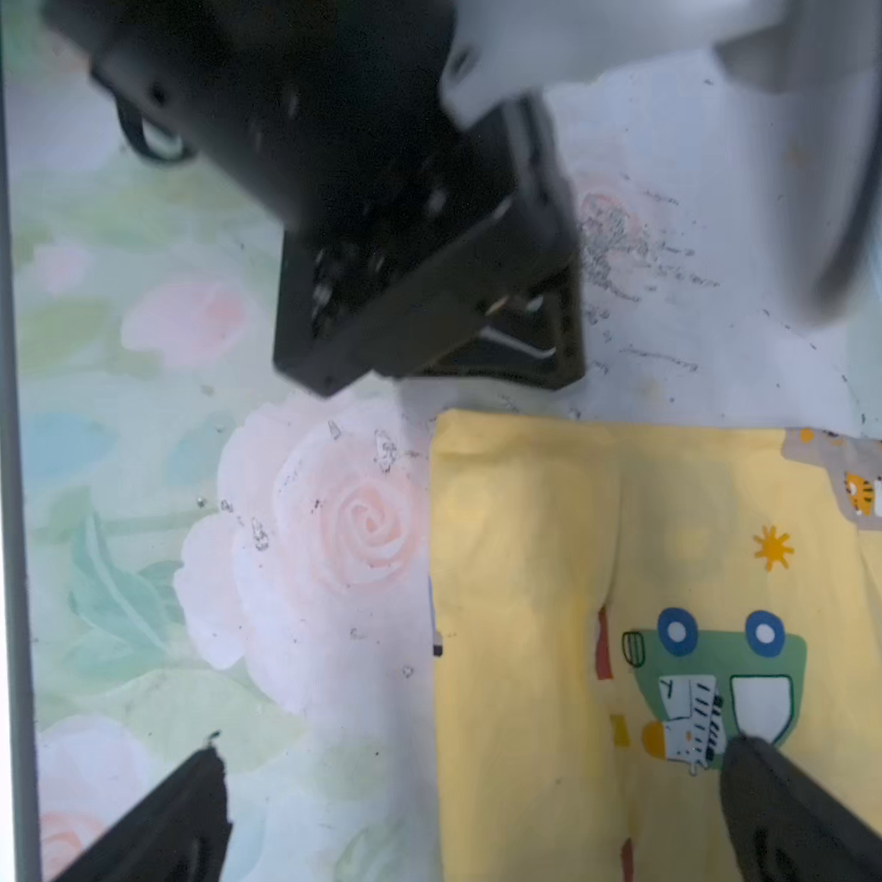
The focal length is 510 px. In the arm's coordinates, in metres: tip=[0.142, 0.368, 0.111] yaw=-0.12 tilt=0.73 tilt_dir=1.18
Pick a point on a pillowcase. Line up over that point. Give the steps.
Pillowcase: at (872, 591)
Spot straight below the gripper: (403, 679)
Offset right in the picture ≈ 0.223 m
Offset up in the picture ≈ 0.033 m
Picture right, in the arm's axes = (cos(yaw), sin(yaw)) = (cos(-0.12), sin(-0.12)) = (0.993, -0.120)
Picture up, in the arm's axes = (-sin(yaw), cos(yaw)) = (0.120, 0.993)
Move = offset right × picture right + offset up × picture up = 0.223 × (0.993, -0.120) + 0.033 × (0.120, 0.993) = (0.225, 0.006) m
Goal = tip + move = (0.142, 0.368) + (0.225, 0.006) = (0.367, 0.374) m
Distance to move = √(0.225² + 0.006²) = 0.225 m
Lined up before moving (within 0.02 m)? 0.225 ≥ 0.02, so no
